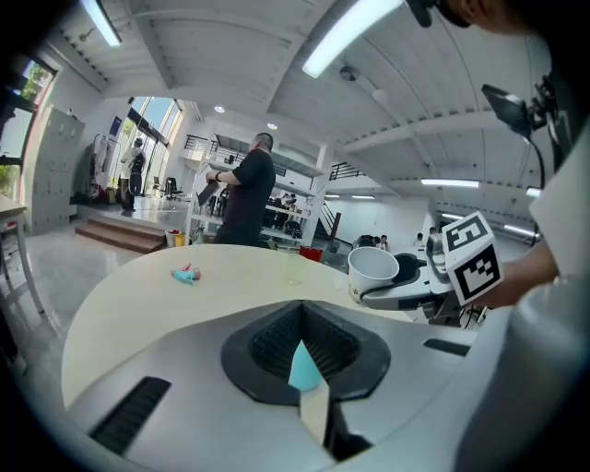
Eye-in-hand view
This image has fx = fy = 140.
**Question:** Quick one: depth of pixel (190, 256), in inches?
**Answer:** 18.0 inches

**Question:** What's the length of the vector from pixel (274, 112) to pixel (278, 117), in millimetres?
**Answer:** 126 millimetres

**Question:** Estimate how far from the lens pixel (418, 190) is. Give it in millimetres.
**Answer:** 3432 millimetres

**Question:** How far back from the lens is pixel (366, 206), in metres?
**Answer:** 5.194 metres

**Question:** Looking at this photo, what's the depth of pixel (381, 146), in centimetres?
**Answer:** 237.6 centimetres

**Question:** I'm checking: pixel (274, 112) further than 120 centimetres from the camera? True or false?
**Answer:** true

